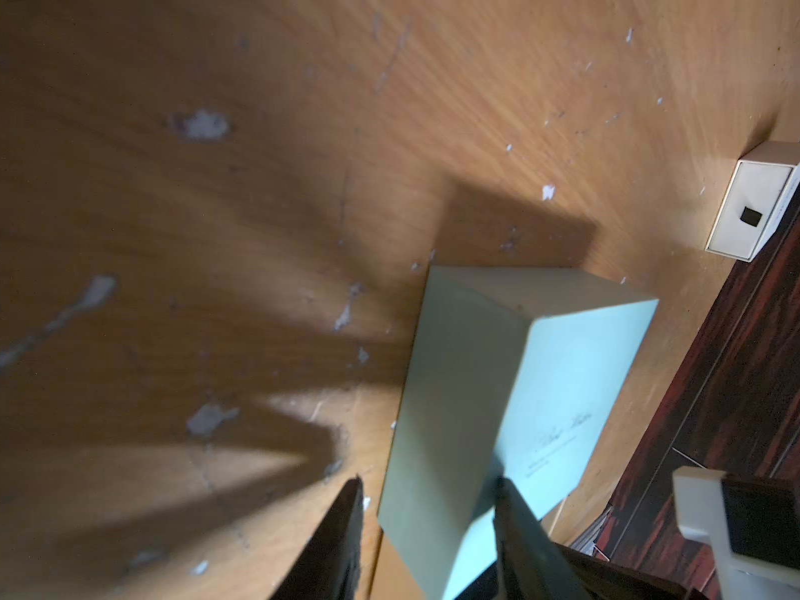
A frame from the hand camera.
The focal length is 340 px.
> Along the approach direction, how far must the gripper still advance to reach the white box near 771,169? (Unit: m) Return JSON.
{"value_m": 0.231}
> I need to center on the white box near 771,169. Shift left or right? Return JSON.
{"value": "right"}
